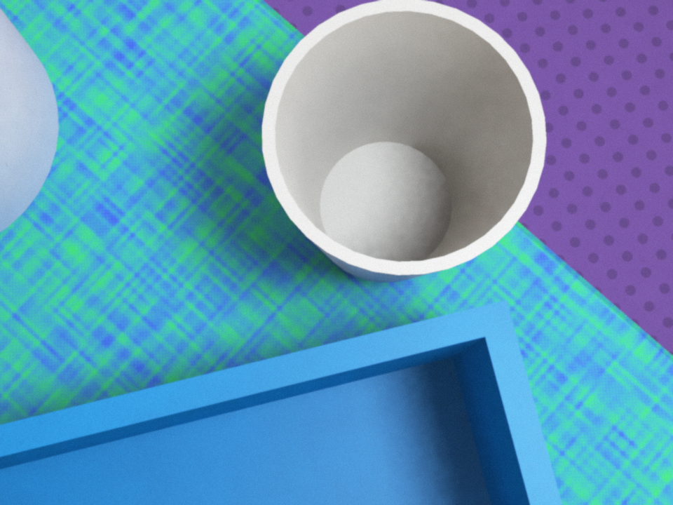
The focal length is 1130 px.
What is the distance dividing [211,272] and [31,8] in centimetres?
10.3

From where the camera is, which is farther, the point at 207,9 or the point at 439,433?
the point at 207,9

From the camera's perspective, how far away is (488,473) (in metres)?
0.32

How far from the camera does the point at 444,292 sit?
0.34 meters

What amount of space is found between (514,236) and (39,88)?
15.0 centimetres

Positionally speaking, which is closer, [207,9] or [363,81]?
[363,81]

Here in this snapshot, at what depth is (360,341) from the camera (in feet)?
0.88

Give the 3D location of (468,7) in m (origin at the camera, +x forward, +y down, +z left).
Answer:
(1.154, -0.251, -0.135)

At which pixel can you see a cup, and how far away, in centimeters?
(403, 138), 34.4 centimeters

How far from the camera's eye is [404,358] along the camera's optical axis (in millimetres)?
274

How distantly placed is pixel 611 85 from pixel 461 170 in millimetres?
861

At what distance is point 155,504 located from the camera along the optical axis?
331 mm

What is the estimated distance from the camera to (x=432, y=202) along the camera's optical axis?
0.34 meters

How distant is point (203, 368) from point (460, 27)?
13.4 centimetres

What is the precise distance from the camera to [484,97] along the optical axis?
11.34 inches

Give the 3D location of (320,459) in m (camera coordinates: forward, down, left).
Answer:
(0.334, 0.061, 0.005)

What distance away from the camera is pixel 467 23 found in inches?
10.51
